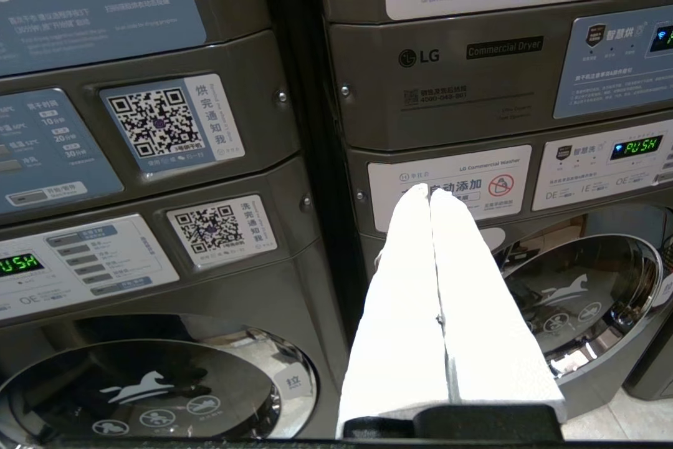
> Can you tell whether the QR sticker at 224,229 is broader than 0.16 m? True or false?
false
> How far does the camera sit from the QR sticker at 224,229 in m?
0.466 m
